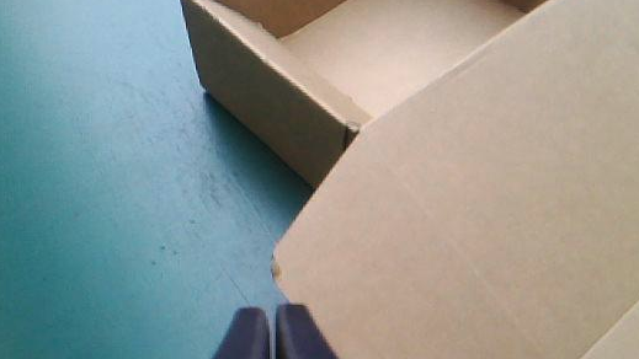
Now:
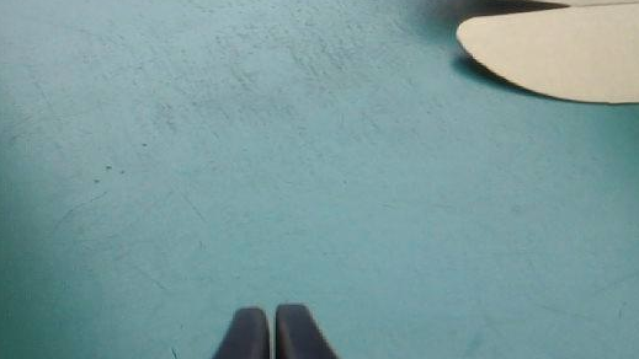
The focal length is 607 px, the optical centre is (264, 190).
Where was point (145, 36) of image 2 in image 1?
[185, 90]
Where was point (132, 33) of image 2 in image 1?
[172, 86]
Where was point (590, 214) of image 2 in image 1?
hidden
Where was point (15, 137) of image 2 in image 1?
[76, 214]
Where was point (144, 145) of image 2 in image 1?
[193, 224]
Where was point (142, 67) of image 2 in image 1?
[184, 128]
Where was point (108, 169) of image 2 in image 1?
[163, 252]
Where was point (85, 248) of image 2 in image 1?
[150, 341]
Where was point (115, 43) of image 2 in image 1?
[157, 99]
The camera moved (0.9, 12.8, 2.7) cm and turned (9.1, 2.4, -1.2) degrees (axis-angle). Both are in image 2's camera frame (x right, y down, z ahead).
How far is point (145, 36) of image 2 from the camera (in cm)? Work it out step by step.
Match in image 1: (185, 90)
Lens distortion: small
Without the rotation = (185, 90) rotated by (-9.1, -2.4, 1.2) degrees = (161, 185)
Disparity in y = 185 - 36 = 149 px
Pixels from centre = 185 - 190 = -5 px
Depth = (focal length · move down - pixels from centre · move ahead) / disparity = (607 · 12.8 - (-5) · 2.7) / 149 = (7769.6 - (-13.5)) / 149 = 7783.1 / 149 = 52.2 cm
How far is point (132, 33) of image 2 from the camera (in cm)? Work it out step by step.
Match in image 1: (172, 86)
Lens distortion: small
Without the rotation = (172, 86) rotated by (-9.1, -2.4, 1.2) degrees = (148, 181)
Disparity in y = 181 - 33 = 148 px
Pixels from centre = 181 - 190 = -9 px
Depth = (focal length · move down - pixels from centre · move ahead) / disparity = (607 · 12.8 - (-9) · 2.7) / 148 = (7769.6 - (-24.3)) / 148 = 7793.9 / 148 = 52.7 cm
